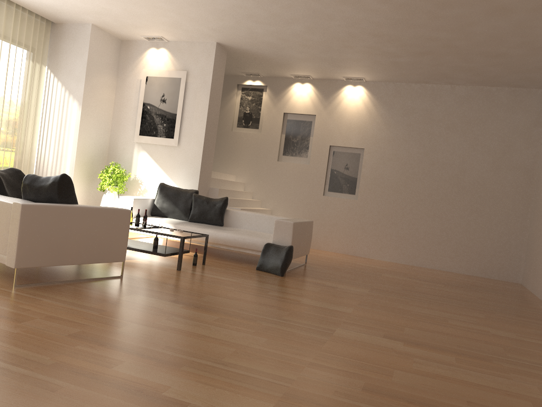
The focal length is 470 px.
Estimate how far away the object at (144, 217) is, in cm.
647.7
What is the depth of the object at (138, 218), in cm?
640.6
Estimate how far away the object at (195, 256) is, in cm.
640.3
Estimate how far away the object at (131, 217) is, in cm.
643.7
